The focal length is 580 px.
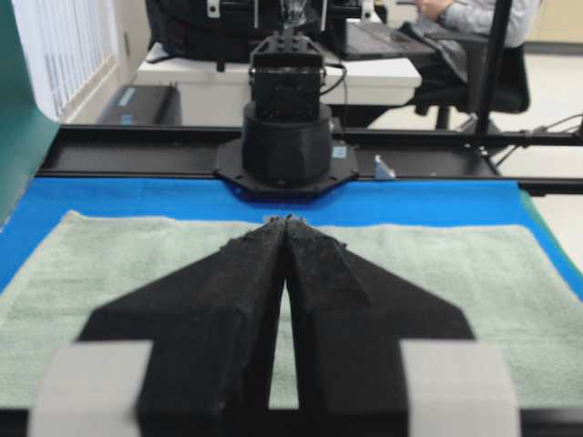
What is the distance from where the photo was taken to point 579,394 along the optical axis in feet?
0.29

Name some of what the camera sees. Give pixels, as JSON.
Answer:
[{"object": "seated person", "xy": [474, 22]}, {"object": "laptop", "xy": [369, 37]}]

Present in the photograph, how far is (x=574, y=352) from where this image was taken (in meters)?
0.09

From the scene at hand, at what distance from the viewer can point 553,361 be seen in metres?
0.09

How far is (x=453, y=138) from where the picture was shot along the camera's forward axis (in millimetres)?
923

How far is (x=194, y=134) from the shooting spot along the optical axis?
2.973ft

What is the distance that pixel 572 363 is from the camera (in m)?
0.09
